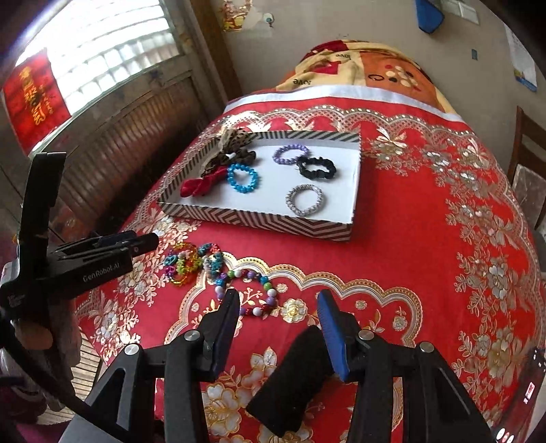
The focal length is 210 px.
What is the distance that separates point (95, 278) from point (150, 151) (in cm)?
60.2

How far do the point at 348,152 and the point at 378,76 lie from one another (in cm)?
37.0

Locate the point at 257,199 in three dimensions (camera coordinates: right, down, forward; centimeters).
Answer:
(-2.7, -6.6, 32.4)

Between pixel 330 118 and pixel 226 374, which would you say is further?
pixel 330 118

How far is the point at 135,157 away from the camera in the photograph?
49.3cm

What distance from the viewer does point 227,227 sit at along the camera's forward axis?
30.8 cm

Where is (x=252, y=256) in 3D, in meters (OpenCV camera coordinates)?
(-0.028, 0.018, 0.268)

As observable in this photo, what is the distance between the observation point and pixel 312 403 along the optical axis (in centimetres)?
15.4

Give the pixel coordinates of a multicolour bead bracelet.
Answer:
(271, 292)

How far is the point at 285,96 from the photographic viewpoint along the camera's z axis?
0.485 meters

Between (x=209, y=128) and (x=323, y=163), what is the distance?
1.396 ft

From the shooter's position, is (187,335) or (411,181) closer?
(187,335)

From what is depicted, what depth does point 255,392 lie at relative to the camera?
0.559 ft

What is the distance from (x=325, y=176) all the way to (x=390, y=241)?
0.143 metres

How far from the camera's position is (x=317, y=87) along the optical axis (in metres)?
0.445

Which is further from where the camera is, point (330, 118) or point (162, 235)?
point (330, 118)

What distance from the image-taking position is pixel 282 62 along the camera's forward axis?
628mm

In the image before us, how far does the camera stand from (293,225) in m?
0.251
